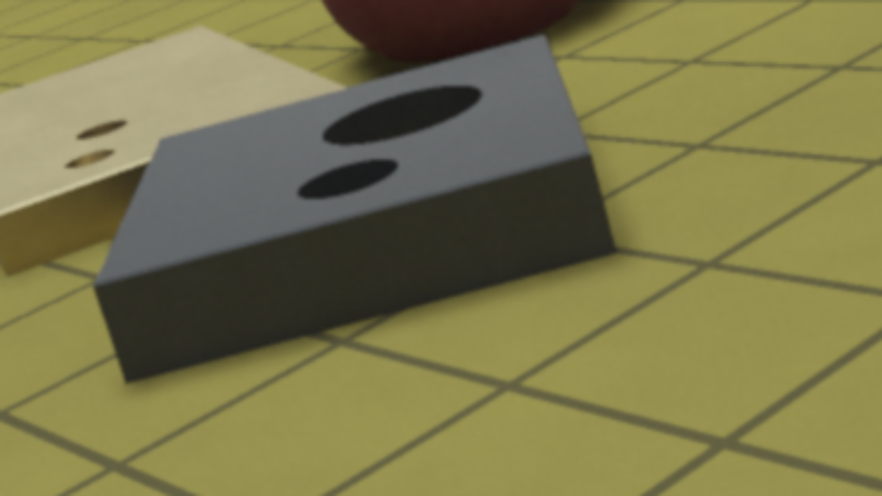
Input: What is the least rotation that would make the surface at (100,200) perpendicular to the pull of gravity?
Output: ~90 deg
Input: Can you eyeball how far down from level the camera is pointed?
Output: ~19 deg
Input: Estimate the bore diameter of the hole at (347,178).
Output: ~1.8 centimeters
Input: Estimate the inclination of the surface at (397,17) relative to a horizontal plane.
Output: ~71 deg
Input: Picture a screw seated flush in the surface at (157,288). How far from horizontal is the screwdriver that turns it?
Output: ~0 deg
